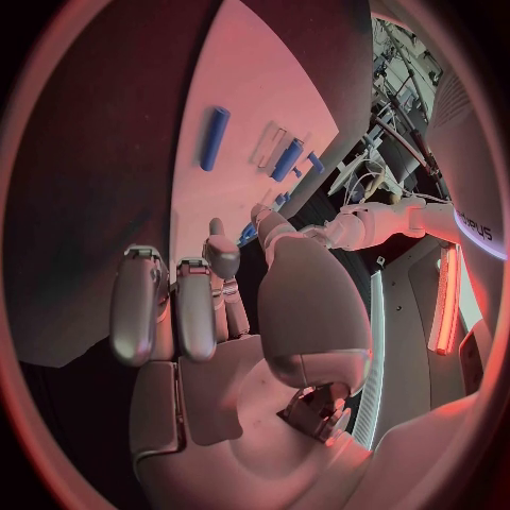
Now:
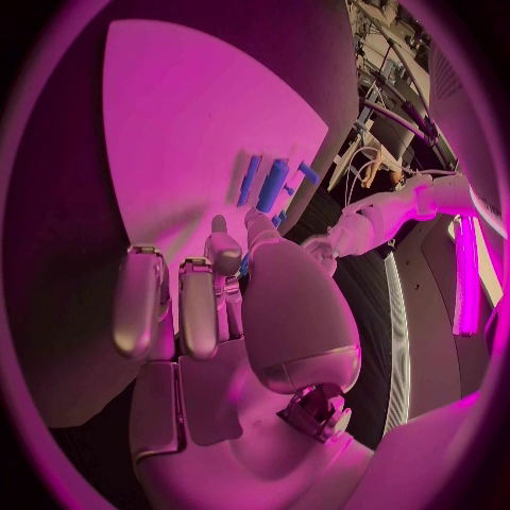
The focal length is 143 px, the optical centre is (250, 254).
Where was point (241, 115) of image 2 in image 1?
[279, 95]
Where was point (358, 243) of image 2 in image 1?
[350, 240]
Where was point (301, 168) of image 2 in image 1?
[310, 157]
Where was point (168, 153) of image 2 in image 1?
[227, 100]
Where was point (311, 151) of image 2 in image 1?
[321, 146]
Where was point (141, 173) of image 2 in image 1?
[206, 104]
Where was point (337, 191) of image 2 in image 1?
[335, 198]
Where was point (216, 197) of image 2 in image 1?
[244, 151]
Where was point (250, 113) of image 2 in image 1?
[284, 96]
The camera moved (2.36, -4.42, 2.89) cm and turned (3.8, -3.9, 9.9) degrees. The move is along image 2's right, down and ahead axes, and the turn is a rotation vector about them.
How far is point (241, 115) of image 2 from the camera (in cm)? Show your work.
Same point in image 1: (279, 95)
Lens distortion: too large to triangulate
Depth ≈ 10.0 cm
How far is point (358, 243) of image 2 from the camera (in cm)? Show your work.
Same point in image 1: (350, 240)
Lens distortion: too large to triangulate
Depth ≈ 30.0 cm
